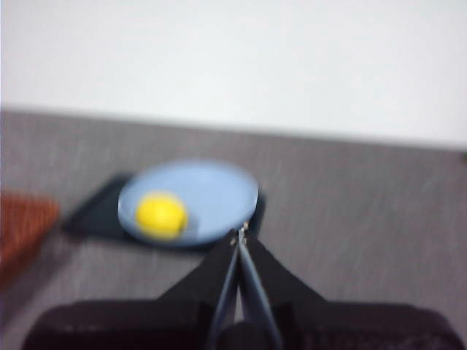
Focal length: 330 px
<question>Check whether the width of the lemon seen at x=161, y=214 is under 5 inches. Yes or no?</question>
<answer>Yes</answer>
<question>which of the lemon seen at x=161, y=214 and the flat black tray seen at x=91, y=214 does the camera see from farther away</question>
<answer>The flat black tray</answer>
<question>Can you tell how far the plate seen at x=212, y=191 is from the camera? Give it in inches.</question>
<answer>20.6 inches</answer>
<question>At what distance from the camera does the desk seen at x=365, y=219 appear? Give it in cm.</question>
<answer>48.9 centimeters</answer>
